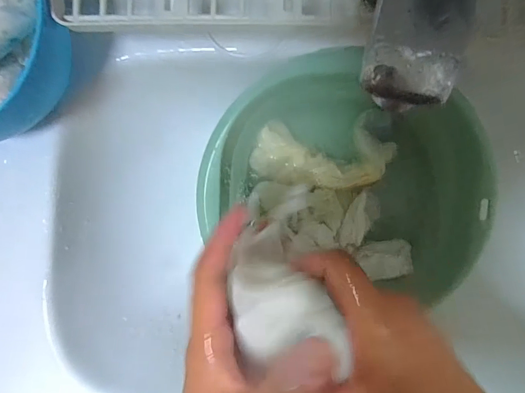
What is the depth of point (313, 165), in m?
0.344
